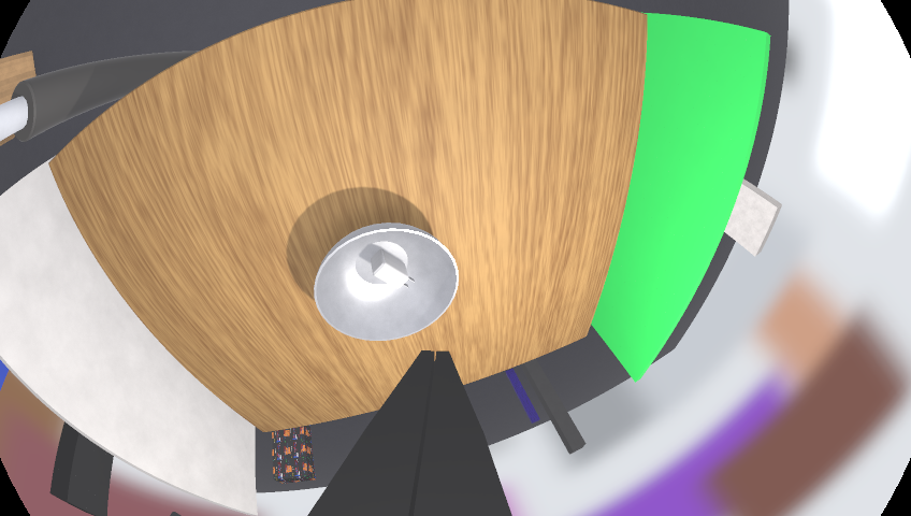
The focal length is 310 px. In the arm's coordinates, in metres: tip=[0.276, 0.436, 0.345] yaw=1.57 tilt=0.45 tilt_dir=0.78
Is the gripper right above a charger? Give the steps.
Charger: pixel (389, 269)
Where the gripper would land: (373, 157)
Gap right in the image ≈ -0.003 m
Gap up in the image ≈ -0.137 m
Image right, in the arm's axes = (cos(yaw), sin(yaw)) = (cos(1.57), sin(1.57)) = (0.001, 1.000)
Image up, in the arm's axes = (-sin(yaw), cos(yaw)) = (-1.000, 0.001)
Move = gap right × image right + gap up × image up = -0.003 × (0.001, 1.000) + (-0.137) × (-1.000, 0.001) = (0.137, -0.003) m
Target = tip + move = (0.276, 0.436) + (0.137, -0.003) = (0.413, 0.433) m
Length of the move = √(0.137² + (-0.003)²) = 0.137 m
Lined up (within 0.02 m)? 0.137 ≥ 0.02, so no
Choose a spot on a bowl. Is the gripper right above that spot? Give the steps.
Bowl: pixel (376, 300)
Where the gripper would land: (373, 157)
Gap right in the image ≈ -0.031 m
Gap up in the image ≈ -0.215 m
Image right, in the arm's axes = (cos(yaw), sin(yaw)) = (cos(1.57), sin(1.57)) = (0.001, 1.000)
Image up, in the arm's axes = (-sin(yaw), cos(yaw)) = (-1.000, 0.001)
Move = gap right × image right + gap up × image up = -0.031 × (0.001, 1.000) + (-0.215) × (-1.000, 0.001) = (0.215, -0.031) m
Target = tip + move = (0.276, 0.436) + (0.215, -0.031) = (0.491, 0.405) m
Length of the move = √(0.215² + (-0.031)²) = 0.217 m
Lined up (within 0.02 m)? 0.217 ≥ 0.02, so no
